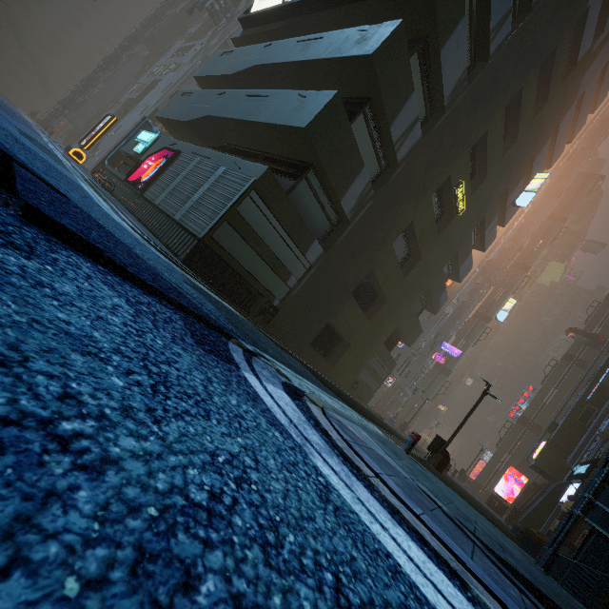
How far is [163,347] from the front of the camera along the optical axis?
5.34 feet

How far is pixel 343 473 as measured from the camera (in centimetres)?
206

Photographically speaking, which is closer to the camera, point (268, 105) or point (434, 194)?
point (268, 105)

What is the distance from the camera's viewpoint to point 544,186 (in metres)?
34.1

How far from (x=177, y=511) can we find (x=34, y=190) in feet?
10.6

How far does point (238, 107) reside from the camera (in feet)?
37.2

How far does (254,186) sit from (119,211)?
3.63 m

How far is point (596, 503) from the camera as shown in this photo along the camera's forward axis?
6488mm

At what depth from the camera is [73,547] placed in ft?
1.65

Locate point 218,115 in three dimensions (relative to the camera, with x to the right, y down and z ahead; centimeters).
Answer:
(-335, -734, 1184)

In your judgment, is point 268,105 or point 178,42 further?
point 178,42

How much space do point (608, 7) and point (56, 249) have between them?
1156 inches

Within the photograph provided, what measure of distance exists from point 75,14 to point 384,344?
99210mm

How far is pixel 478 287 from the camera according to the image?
38000 mm

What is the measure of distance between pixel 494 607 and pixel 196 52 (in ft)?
134

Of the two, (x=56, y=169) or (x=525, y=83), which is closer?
(x=56, y=169)

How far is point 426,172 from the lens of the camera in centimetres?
1312

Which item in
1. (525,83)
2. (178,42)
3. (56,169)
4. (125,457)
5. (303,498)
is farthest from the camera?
(178,42)

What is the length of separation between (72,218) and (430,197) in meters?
14.5

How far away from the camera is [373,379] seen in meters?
19.9

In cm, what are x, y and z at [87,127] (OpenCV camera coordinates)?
(-2709, -2199, 3794)

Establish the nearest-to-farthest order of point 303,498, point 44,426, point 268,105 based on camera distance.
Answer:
point 44,426 < point 303,498 < point 268,105

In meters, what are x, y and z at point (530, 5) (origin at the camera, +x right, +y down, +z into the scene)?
(9.31, -12.32, 12.54)
